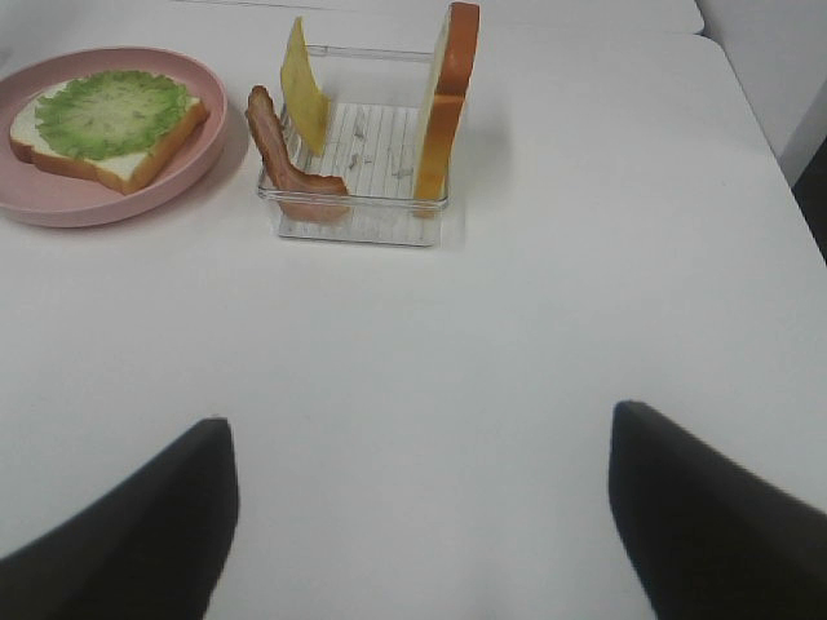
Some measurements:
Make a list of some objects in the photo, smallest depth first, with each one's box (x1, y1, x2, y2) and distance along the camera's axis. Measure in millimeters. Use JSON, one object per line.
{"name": "bread slice", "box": [414, 3, 479, 199], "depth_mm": 422}
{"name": "bacon strip", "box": [246, 85, 349, 222], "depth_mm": 441}
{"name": "bread slice", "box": [9, 81, 208, 194], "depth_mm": 479}
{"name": "pink plate", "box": [0, 48, 227, 227], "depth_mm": 490}
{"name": "yellow cheese slice", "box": [280, 17, 330, 156], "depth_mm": 527}
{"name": "clear plastic basket", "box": [258, 45, 450, 247], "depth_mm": 580}

